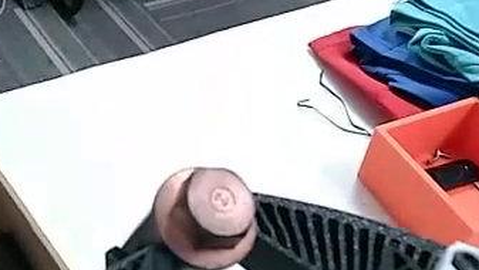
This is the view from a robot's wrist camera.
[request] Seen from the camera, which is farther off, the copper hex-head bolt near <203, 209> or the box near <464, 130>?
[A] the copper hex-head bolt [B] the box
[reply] [B] the box
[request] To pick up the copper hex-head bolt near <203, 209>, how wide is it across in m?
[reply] 0.019 meters.
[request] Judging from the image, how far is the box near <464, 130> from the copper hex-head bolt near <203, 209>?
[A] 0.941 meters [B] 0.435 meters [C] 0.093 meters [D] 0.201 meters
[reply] [B] 0.435 meters
